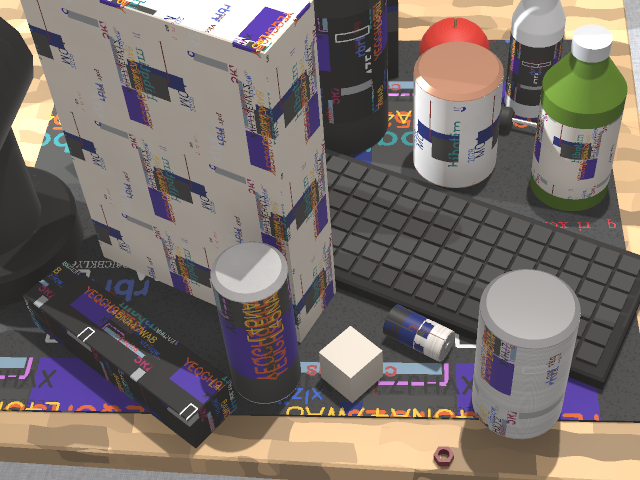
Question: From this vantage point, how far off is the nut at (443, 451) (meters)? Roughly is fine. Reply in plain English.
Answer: In this image, the depth of the nut at (443, 451) is roughly 0.79 metres.

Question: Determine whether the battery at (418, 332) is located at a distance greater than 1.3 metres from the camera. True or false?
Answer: false

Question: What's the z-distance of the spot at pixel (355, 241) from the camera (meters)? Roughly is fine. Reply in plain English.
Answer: Along the camera's viewing axis, the spot at pixel (355, 241) is 0.90 metres out.

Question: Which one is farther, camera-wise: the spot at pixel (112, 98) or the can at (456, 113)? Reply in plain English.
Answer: Of the spot at pixel (112, 98) and the can at (456, 113), the one sitting further away is the can at (456, 113).

